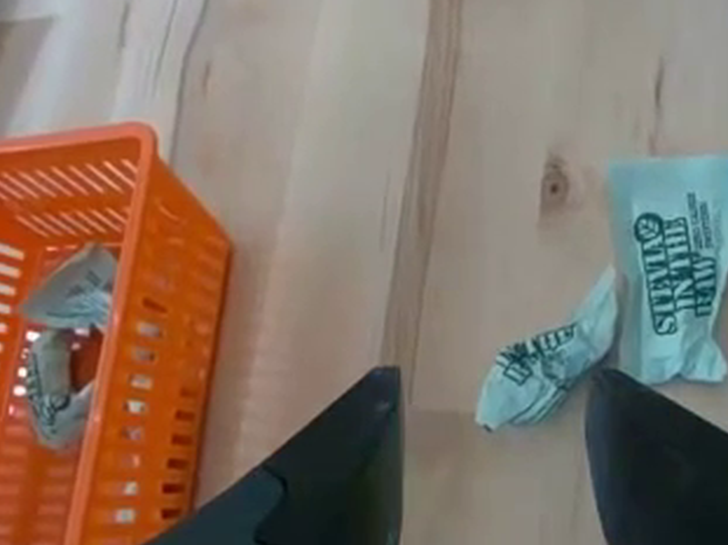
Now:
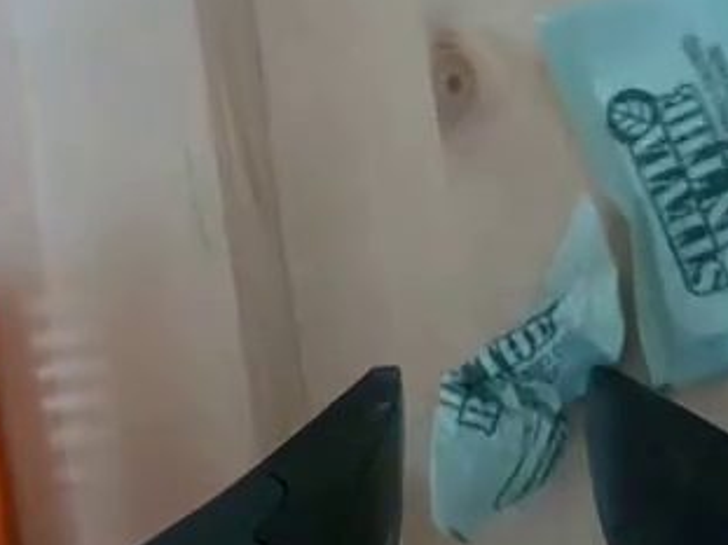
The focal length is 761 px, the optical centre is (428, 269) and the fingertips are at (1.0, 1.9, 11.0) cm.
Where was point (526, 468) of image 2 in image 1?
[534, 409]
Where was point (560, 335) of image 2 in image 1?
[575, 340]
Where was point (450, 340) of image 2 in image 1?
[513, 329]
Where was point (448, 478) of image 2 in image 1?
[490, 401]
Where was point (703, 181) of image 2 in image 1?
[676, 271]
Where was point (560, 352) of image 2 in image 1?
[572, 349]
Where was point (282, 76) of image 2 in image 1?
[456, 160]
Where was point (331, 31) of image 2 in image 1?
[492, 142]
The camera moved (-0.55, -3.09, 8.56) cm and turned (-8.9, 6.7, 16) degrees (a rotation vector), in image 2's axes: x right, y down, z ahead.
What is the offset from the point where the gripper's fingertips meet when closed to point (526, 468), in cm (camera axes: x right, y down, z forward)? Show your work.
In image 1: (534, 409)
Lens distortion: small
With the camera's turn undone = (534, 409) rotated by (8.9, -6.7, -16) degrees = (462, 268)
Parallax in y = 268 - 468 = -200 px
Pixels from centre = 268 - 269 = -1 px
Depth = (focal length × move down - pixels from centre × move ahead) / parallax = (761 × (-3.09) - (-1) × 8.56) / (-200) = (-2351.49 - (-8.56)) / (-200) = -2342.93 / (-200) = 11.7 cm
Right of the camera = (x - centre x) × depth / focal length = (526 - 428) × 11.7 / 761 = 1.5 cm
Down from the camera = (y - centre y) × depth / focal length = (468 - 269) × 11.7 / 761 = 3.1 cm
Offset = (right, down, depth) - fingertips = (1.5, 3.1, 11.7) - (1.0, 1.9, 11.0) = (0.5, 1.2, 0.7) cm
Between the fingers? maybe
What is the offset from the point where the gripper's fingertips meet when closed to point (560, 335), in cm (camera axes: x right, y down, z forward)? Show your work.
In image 1: (575, 340)
Lens distortion: small
With the camera's turn undone = (575, 340) rotated by (8.9, -6.7, -16) degrees = (483, 192)
Parallax in y = 192 - 335 = -143 px
Pixels from centre = 192 - 269 = -77 px
Depth = (focal length × move down - pixels from centre × move ahead) / parallax = (761 × (-3.09) - (-77) × 8.56) / (-143) = (-2351.49 - (-659.12)) / (-143) = -1692.37 / (-143) = 11.8 cm
Right of the camera = (x - centre x) × depth / focal length = (560 - 428) × 11.8 / 761 = 2.0 cm
Down from the camera = (y - centre y) × depth / focal length = (335 - 269) × 11.8 / 761 = 1.0 cm
Offset = (right, down, depth) - fingertips = (2.0, 1.0, 11.8) - (1.0, 1.9, 11.0) = (1.0, -0.9, 0.8) cm
Between the fingers? maybe
